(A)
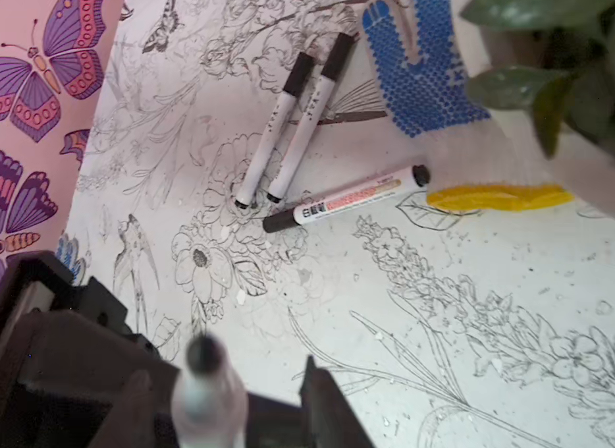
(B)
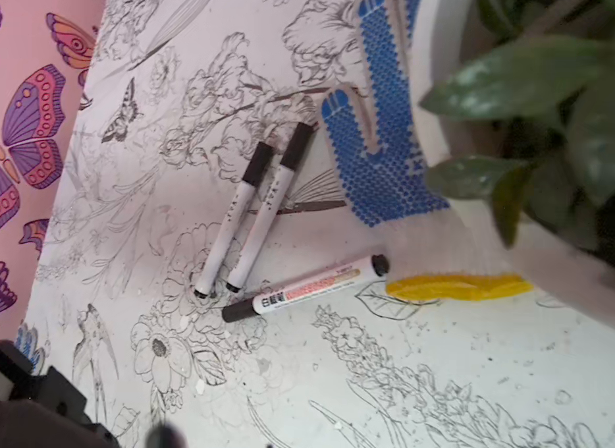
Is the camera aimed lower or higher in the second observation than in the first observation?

Higher.

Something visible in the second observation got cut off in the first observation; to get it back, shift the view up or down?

Up.

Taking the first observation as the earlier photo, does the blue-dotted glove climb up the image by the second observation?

No.

